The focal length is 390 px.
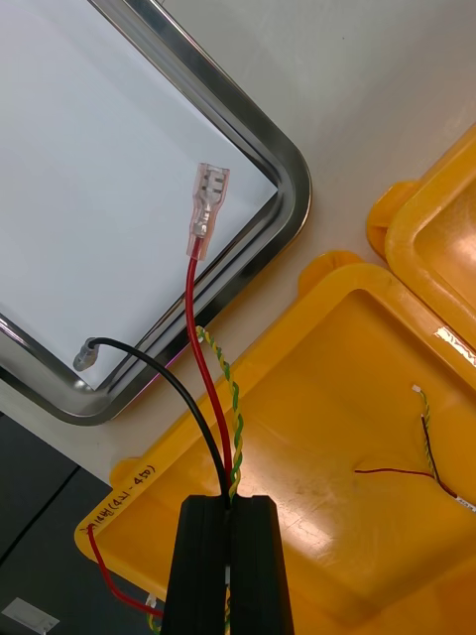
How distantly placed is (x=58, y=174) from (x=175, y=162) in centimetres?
7.9

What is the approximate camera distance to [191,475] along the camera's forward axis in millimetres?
351

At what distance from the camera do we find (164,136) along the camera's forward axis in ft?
0.810

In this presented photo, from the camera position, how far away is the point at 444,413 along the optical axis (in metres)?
0.310

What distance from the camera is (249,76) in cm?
23.4

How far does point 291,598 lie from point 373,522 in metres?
0.124

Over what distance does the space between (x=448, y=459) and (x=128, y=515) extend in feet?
0.907

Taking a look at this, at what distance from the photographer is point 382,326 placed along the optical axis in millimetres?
286

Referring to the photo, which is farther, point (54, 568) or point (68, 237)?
point (54, 568)

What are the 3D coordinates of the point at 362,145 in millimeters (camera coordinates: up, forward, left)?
(108, 245, -84)

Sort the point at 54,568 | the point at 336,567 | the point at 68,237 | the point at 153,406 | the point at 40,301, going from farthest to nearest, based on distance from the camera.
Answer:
the point at 54,568
the point at 336,567
the point at 153,406
the point at 40,301
the point at 68,237

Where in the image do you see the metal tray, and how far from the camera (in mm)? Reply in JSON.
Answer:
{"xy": [289, 168], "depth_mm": 224}

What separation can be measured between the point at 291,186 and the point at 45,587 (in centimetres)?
172.1

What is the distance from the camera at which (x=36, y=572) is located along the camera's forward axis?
136.3cm

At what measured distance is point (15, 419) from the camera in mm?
342

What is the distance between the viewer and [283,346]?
22.6 centimetres

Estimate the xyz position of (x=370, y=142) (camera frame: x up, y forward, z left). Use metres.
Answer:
(0.110, 0.244, -0.089)

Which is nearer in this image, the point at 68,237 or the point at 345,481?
the point at 68,237
